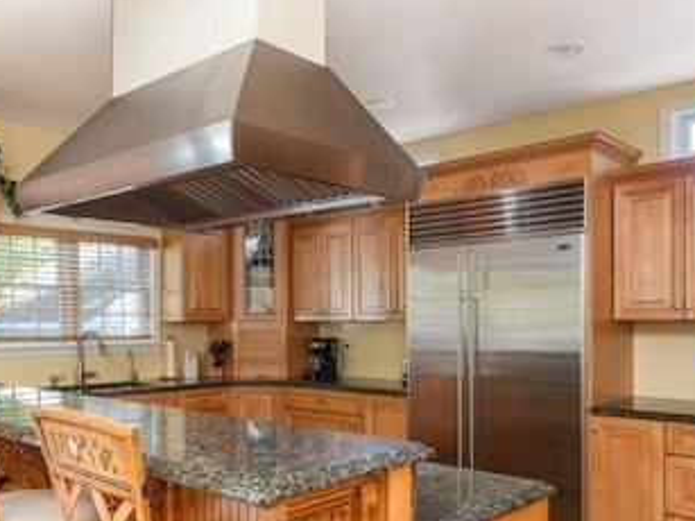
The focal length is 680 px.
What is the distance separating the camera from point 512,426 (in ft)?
12.7

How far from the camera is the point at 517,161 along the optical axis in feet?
13.1

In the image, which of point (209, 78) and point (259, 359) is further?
point (259, 359)

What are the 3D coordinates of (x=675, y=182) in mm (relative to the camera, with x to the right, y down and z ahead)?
(1766, -410, 3653)

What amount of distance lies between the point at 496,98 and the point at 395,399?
6.67ft

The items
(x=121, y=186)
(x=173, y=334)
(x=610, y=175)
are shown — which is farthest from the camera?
(x=173, y=334)

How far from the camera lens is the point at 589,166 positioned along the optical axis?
12.2 feet

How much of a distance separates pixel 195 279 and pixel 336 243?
45.4 inches

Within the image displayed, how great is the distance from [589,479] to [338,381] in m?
2.17

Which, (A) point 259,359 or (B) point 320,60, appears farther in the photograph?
(A) point 259,359

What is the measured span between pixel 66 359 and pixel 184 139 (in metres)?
3.61

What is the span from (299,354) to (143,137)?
12.0ft

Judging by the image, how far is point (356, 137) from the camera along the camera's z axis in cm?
208

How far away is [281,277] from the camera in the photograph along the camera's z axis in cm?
546

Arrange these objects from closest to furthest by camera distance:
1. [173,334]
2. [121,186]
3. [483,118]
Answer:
[121,186] < [483,118] < [173,334]

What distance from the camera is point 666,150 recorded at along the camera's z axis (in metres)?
3.98

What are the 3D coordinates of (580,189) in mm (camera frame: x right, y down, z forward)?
(1270, -377, 3706)

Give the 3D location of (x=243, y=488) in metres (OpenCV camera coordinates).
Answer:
(-0.20, 0.43, 1.26)

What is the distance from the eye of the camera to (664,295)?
12.0 ft

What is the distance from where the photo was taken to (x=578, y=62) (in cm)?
366

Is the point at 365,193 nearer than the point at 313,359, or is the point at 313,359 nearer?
the point at 365,193

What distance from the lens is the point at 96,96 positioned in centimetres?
423

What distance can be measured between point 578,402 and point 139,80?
2.69m
